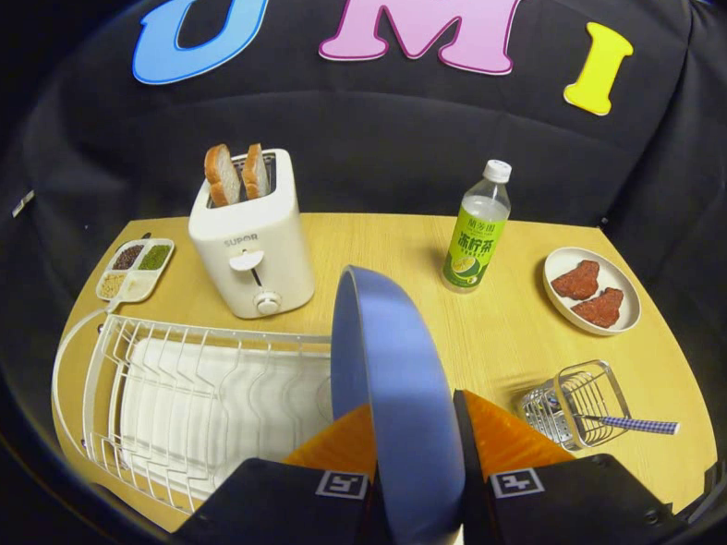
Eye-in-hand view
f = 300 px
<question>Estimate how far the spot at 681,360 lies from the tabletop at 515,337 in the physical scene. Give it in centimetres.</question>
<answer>36.3 cm</answer>
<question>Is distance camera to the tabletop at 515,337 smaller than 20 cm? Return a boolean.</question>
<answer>false</answer>
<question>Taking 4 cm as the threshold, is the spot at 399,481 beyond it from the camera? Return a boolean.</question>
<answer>true</answer>
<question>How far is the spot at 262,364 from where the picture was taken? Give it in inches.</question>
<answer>12.9 in</answer>
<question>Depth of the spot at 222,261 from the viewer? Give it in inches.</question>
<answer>11.7 in</answer>
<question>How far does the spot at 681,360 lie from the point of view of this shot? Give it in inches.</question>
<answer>11.2 in</answer>
